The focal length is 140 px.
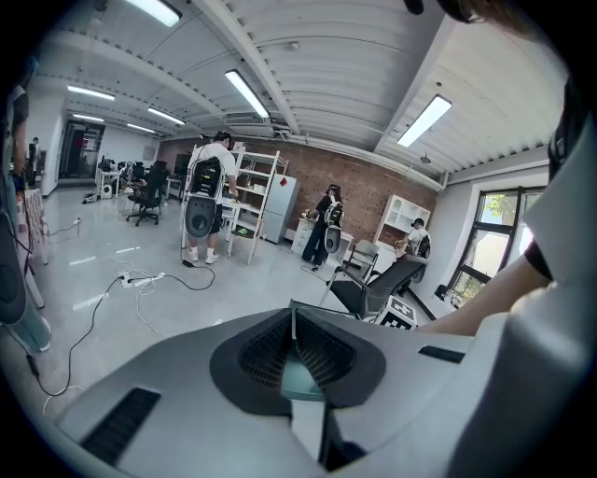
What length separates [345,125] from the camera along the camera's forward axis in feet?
7.597

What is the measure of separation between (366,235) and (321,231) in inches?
54.08

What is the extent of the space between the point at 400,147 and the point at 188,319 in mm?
4165

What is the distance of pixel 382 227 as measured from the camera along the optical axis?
2.971 meters

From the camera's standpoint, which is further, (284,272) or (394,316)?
(284,272)

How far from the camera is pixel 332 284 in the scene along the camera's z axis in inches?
47.93

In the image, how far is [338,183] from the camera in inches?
124.54

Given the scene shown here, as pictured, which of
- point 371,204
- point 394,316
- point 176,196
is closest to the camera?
point 394,316

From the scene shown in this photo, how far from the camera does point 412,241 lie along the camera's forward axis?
2182mm

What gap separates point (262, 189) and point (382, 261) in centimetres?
301.2

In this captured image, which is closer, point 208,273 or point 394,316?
point 394,316

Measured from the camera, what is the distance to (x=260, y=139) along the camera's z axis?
11.175 feet

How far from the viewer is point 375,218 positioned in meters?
3.076

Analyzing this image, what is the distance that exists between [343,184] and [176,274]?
3514 millimetres

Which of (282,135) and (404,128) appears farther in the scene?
(282,135)

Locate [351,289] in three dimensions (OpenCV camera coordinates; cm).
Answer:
(51.2, 46.9, 120.7)

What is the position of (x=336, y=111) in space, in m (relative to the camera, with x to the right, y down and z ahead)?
(0.734, -2.304, 1.974)

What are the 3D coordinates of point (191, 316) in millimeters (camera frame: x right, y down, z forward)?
(-824, 620, 884)

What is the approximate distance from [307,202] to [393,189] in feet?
6.939

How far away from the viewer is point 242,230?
1945 mm

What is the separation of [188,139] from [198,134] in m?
0.661

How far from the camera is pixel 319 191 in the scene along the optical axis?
3.309 meters

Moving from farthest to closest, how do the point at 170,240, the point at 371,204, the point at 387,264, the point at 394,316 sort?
1. the point at 371,204
2. the point at 387,264
3. the point at 170,240
4. the point at 394,316
